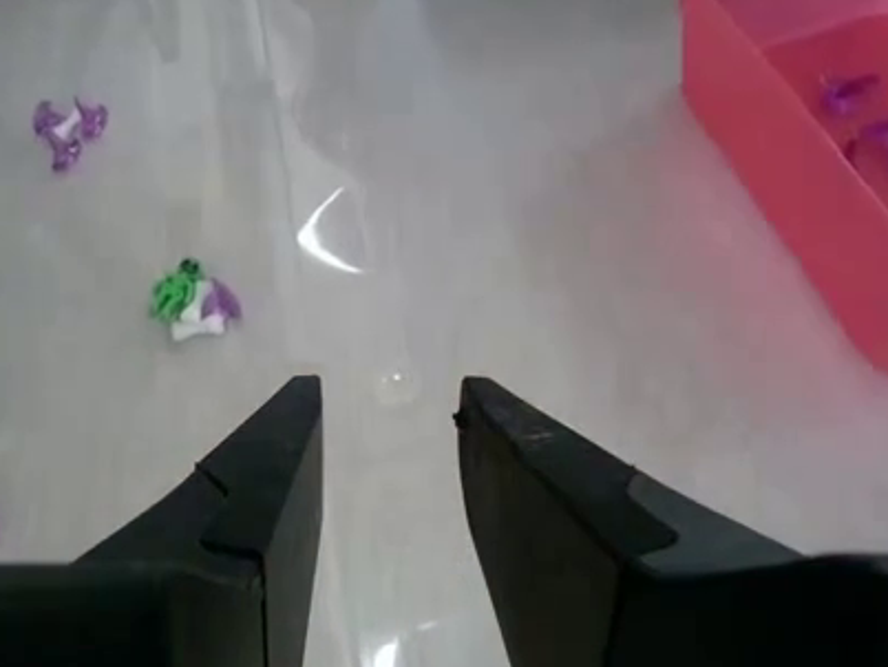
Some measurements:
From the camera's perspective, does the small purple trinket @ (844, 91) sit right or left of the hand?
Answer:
right
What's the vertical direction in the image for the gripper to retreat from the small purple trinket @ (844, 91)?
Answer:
down
